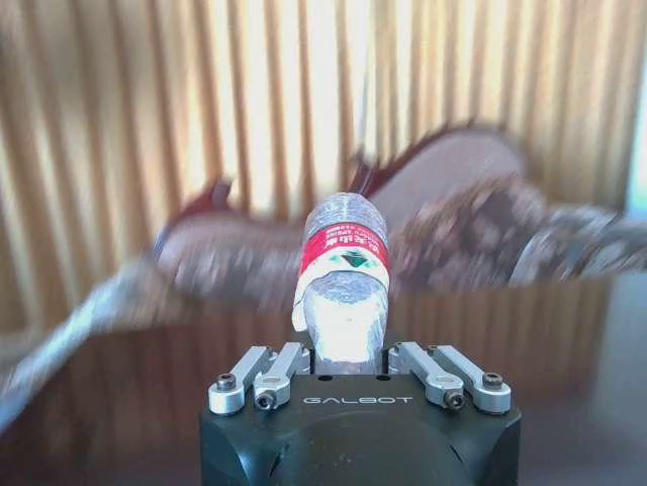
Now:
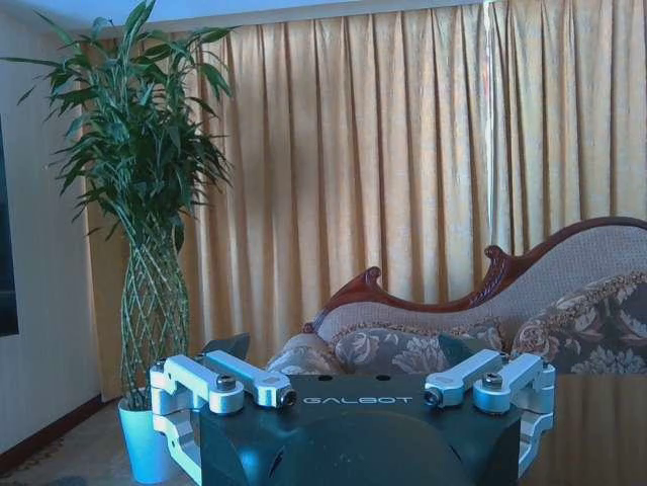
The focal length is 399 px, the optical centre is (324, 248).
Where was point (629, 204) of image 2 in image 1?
[487, 112]
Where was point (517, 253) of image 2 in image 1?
[382, 163]
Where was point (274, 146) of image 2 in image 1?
[88, 16]
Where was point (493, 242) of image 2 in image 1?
[360, 150]
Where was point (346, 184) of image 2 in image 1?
[192, 77]
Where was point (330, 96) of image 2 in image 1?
out of view
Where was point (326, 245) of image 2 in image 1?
[172, 153]
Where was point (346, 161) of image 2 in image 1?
[191, 46]
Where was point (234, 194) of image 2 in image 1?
[37, 86]
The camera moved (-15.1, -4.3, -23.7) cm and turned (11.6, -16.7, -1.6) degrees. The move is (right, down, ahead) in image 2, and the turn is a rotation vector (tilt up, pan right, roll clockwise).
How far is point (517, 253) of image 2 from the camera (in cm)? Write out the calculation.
Match in image 1: (382, 163)
Lens distortion: small
Corrected for the turn = (382, 163) rotated by (-11.6, 16.7, 1.6) degrees = (509, 245)
Shift in x = 509 − 517 = -8 px, too small to triangulate
Depth by eye ≈ 232.6 cm
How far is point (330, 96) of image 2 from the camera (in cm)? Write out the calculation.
Match in image 1: out of view, so can't triangulate
Depth by eye ≈ 239.1 cm
